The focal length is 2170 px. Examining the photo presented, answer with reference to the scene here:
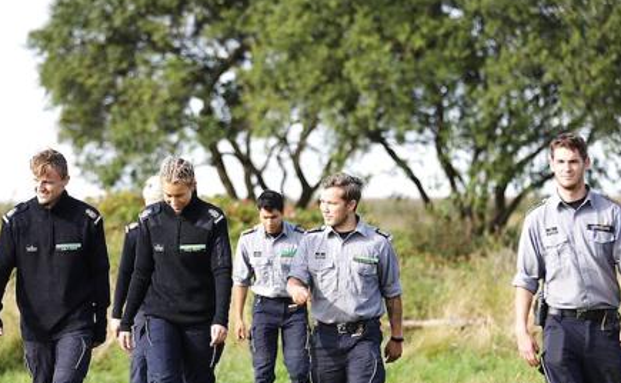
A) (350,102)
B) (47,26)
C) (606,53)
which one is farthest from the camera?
(47,26)

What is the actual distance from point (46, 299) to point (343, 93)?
37.8 meters

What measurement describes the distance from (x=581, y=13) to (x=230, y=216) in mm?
8667

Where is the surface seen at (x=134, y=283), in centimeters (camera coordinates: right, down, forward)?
(-118, 62, 1464)

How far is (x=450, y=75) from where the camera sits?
50213mm

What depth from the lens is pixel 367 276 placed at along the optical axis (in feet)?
46.2

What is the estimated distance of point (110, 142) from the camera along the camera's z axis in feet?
216

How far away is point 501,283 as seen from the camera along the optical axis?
3097 centimetres

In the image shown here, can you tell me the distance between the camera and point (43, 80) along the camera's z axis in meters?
66.7

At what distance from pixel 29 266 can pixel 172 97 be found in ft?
155

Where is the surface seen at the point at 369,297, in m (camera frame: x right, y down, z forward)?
(0.38, 0.69, 14.02)

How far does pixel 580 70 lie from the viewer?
148 feet

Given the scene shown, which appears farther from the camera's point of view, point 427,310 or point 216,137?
point 216,137

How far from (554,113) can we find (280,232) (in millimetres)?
28413

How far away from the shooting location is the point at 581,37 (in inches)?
1802

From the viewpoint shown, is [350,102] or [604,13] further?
[350,102]

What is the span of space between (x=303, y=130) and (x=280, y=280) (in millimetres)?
39261

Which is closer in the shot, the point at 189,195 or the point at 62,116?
the point at 189,195

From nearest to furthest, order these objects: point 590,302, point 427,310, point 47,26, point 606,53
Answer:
point 590,302, point 427,310, point 606,53, point 47,26

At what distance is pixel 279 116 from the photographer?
56.3 meters

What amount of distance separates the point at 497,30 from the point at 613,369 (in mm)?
36530

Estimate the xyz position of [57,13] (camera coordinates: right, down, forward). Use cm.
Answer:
(-758, -533, 6531)

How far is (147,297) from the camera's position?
48.1 ft
